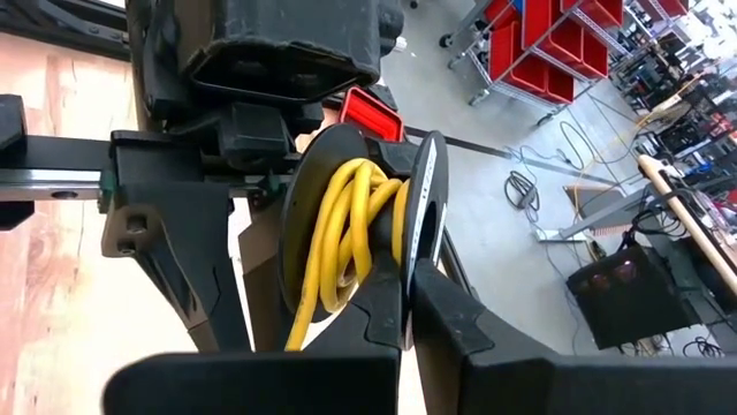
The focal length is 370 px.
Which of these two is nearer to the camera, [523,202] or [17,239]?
[17,239]

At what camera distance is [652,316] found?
201.9 cm

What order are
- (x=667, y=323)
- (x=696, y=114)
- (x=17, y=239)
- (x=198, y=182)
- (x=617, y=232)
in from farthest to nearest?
(x=696, y=114) > (x=617, y=232) > (x=667, y=323) > (x=17, y=239) > (x=198, y=182)

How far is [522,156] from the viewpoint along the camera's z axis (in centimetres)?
304.7

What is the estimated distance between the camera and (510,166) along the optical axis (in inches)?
111.13

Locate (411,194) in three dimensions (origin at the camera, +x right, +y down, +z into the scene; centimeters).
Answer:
(1.1, -0.4, 10.3)

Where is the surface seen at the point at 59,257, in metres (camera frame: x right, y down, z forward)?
(-0.265, 0.041, 0.315)

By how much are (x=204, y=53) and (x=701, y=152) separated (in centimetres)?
612.7

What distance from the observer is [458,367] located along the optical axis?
0.062 meters

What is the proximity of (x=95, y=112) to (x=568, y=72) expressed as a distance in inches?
135.39

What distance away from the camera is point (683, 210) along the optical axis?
1.818 metres

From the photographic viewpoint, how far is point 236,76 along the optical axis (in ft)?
0.373

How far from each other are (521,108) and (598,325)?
85.49 inches

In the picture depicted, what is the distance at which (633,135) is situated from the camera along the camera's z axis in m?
5.010

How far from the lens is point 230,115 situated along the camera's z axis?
4.94 inches

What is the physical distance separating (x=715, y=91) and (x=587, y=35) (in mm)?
2915

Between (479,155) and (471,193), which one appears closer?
(471,193)
